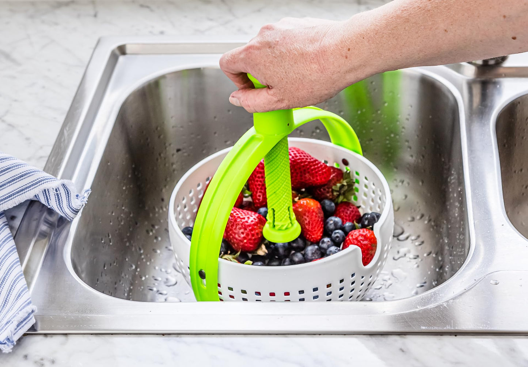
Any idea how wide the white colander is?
20.3 centimetres

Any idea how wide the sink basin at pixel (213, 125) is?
41.5 centimetres

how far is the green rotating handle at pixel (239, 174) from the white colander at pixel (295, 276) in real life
10.2 centimetres

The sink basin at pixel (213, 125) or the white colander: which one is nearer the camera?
the white colander

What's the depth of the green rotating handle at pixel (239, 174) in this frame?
69.9 centimetres

